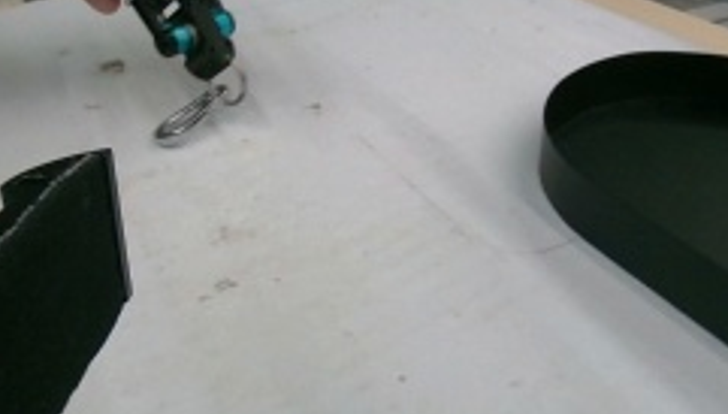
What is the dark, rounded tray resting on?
A stained white surface.
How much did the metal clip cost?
The photo cannot show its price.
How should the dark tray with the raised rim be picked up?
Grip it by its rim.
Which is closer to where the photo was taken from, the small silver metal snap clip near (188, 113) or pixel (16, 261)?
pixel (16, 261)
